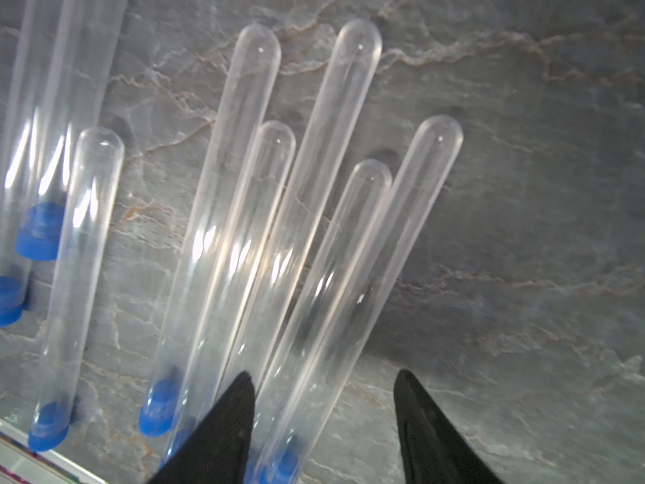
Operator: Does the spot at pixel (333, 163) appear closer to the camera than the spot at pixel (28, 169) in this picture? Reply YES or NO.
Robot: YES
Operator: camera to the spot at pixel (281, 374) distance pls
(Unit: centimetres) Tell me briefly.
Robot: The depth of the spot at pixel (281, 374) is 12.0cm.
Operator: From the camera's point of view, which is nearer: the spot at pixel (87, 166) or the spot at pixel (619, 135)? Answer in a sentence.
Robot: From the camera's viewpoint, the closer of the spot at pixel (87, 166) and the spot at pixel (619, 135) is the spot at pixel (619, 135).
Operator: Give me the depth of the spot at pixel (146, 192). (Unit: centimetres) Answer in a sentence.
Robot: The picture puts the spot at pixel (146, 192) at a depth of 11.0cm.
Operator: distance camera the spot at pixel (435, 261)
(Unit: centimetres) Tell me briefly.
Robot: The camera depth at the spot at pixel (435, 261) is 9.7cm.
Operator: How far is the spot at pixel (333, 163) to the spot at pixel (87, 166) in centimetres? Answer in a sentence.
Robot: The segment joining the spot at pixel (333, 163) and the spot at pixel (87, 166) has a length of 10.1cm.
